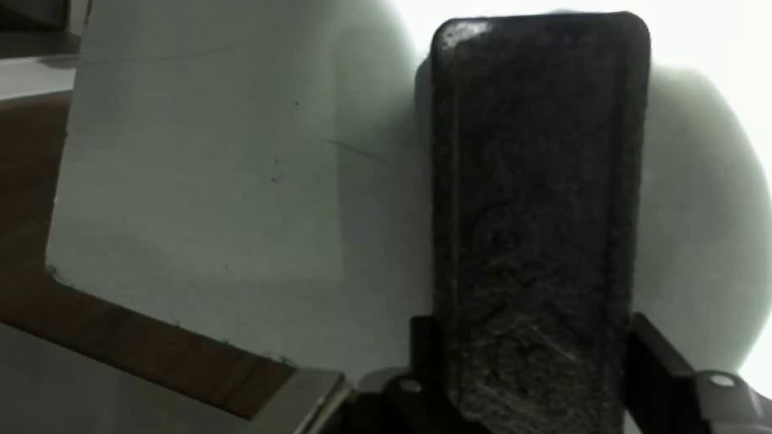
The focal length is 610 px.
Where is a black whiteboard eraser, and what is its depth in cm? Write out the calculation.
Pixel: (539, 159)
Edge pixels: (433, 248), (636, 248)
Apparent size = 636 - 433 = 203 px
Actual size ≈ 5.0 cm
Depth = focal length × actual size / apparent size = 610 × 5.0 / 203 = 15.0 cm
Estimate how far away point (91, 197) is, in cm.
19.1
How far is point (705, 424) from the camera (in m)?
0.104
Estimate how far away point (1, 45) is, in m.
0.985
